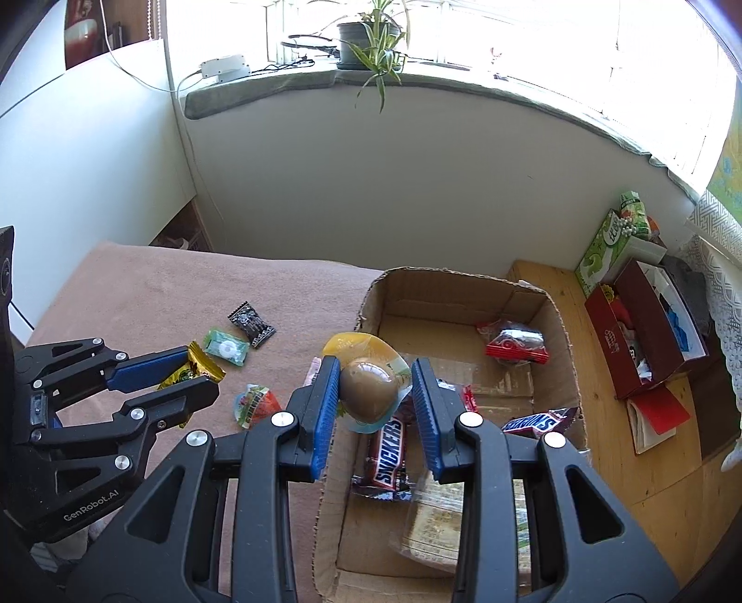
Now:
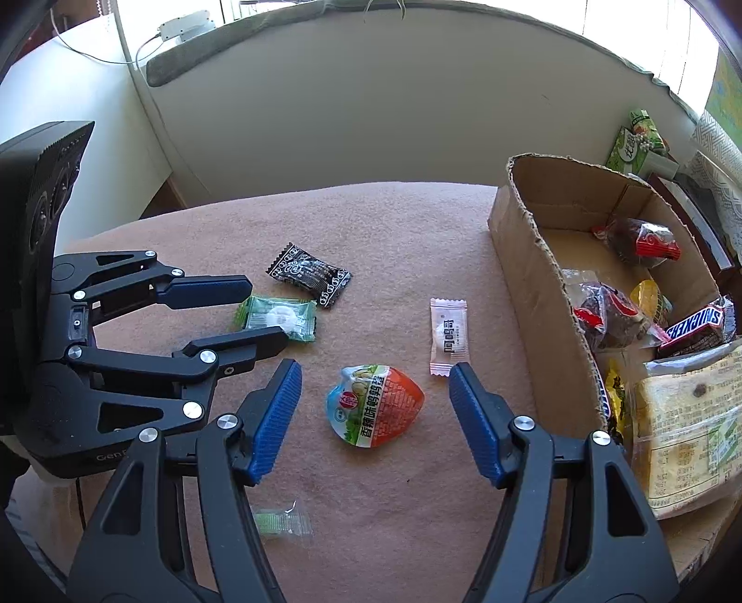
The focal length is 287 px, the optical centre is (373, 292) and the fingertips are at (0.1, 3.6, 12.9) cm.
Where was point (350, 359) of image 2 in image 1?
[257, 380]
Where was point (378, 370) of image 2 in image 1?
[263, 389]
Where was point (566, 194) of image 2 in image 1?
[448, 296]
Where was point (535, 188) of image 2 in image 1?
[414, 291]
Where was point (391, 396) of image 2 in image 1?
[263, 404]
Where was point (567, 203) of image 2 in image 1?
[449, 303]
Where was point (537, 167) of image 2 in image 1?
[412, 277]
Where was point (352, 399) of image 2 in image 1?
[245, 401]
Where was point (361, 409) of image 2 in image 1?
[248, 407]
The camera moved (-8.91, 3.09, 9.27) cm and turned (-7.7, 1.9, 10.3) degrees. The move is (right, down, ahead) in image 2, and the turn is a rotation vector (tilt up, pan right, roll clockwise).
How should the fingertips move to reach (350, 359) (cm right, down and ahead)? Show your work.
In image 1: (257, 380)
Lens distortion: too large to triangulate
Depth ≈ 15.3 cm
Right of the camera = (x - centre x) * depth / focal length = (350 - 373) * 15.3 / 287 = -1.2 cm
Down from the camera = (y - centre y) * depth / focal length = (359 - 292) * 15.3 / 287 = 3.6 cm
From the fingertips = (right, down, depth) - fingertips = (-1.2, 3.6, 15.3) - (0.1, 3.6, 12.9) = (-1.3, 0.0, 2.4) cm
If I closed now, would that point be between the fingertips? no
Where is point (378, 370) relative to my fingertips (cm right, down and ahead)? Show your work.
In image 1: (263, 389)
Lens distortion: too large to triangulate
Depth ≈ 13.3 cm
Right of the camera = (x - centre x) * depth / focal length = (378 - 373) * 13.3 / 287 = 0.2 cm
Down from the camera = (y - centre y) * depth / focal length = (370 - 292) * 13.3 / 287 = 3.6 cm
From the fingertips = (right, down, depth) - fingertips = (0.2, 3.6, 13.3) - (0.1, 3.6, 12.9) = (0.1, 0.0, 0.4) cm
If I closed now, would that point be between the fingertips? yes
